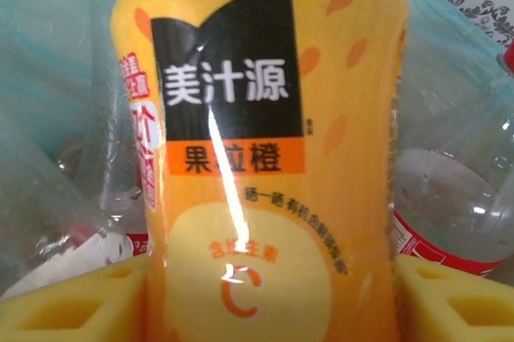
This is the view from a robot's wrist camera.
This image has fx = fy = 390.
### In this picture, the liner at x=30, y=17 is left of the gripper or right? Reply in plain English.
From the hand's current position, the liner at x=30, y=17 is to the left.

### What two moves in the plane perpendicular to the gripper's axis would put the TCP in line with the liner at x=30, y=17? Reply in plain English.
In the gripper's frame, pointing the fingers straight at the liner at x=30, y=17 calls for a shift of 106 mm to the left and 44 mm up.

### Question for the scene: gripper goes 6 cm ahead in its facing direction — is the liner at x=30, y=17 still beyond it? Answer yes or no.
yes

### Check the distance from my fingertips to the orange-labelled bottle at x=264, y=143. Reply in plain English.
The gap between the jaw tips and the orange-labelled bottle at x=264, y=143 is about 46 mm.

